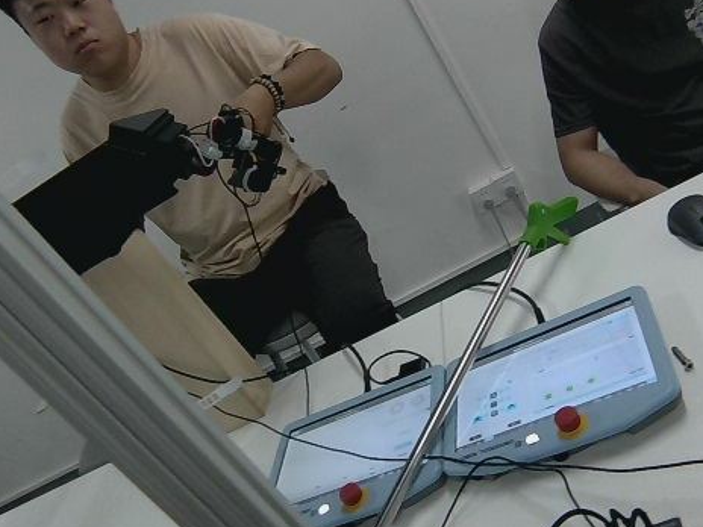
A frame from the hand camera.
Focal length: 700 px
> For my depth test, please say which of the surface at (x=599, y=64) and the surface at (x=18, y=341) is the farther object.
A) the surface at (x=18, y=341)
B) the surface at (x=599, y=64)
B)
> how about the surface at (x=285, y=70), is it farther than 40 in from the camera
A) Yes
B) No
A)
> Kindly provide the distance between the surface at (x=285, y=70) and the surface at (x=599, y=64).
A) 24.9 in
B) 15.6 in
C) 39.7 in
A)
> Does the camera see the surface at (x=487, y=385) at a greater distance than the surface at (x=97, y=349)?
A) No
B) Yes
B)
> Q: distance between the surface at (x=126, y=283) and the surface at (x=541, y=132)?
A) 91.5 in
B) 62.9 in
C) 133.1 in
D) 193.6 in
B)
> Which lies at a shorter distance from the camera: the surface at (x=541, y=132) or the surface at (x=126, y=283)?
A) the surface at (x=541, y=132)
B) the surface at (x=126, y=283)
B)
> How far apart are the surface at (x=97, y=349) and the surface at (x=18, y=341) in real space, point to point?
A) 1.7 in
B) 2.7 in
A)
